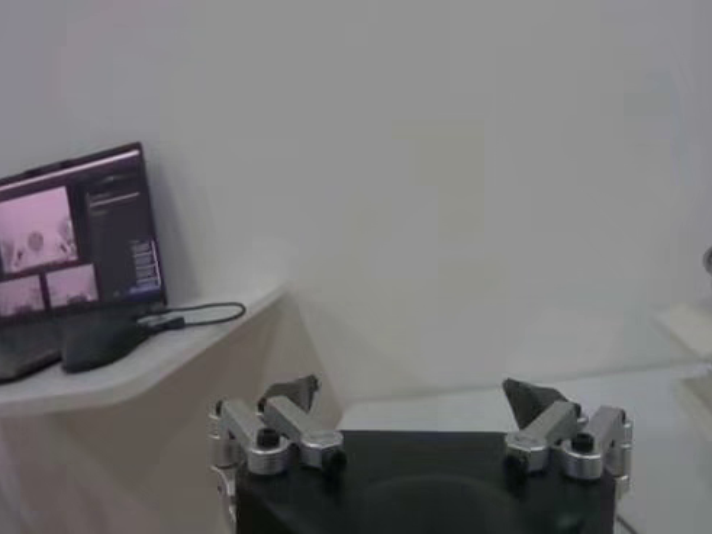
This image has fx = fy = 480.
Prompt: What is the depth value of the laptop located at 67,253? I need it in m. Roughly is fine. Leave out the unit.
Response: 0.81

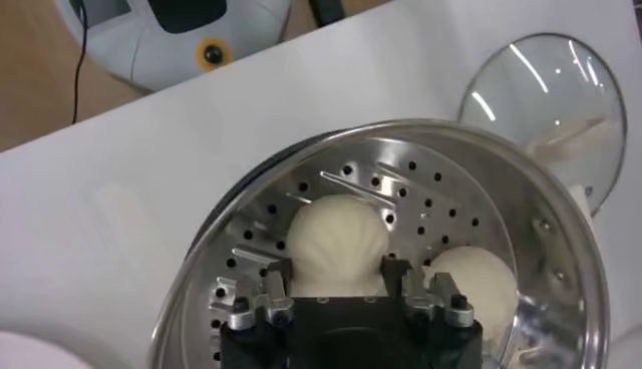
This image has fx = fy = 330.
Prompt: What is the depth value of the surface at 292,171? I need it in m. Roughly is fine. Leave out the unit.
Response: 0.24

